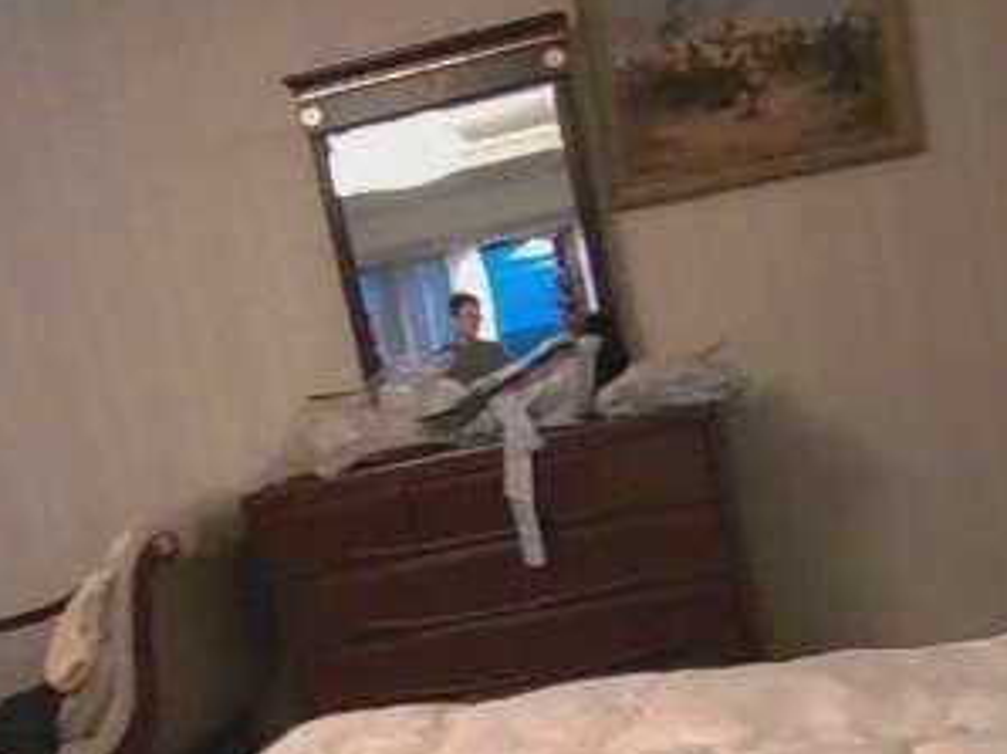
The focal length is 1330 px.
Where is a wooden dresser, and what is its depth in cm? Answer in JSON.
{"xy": [407, 600], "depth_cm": 322.7}
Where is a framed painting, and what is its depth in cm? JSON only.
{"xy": [745, 52], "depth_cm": 340.3}
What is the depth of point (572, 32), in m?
3.42
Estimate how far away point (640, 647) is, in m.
3.18
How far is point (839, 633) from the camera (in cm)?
364.4
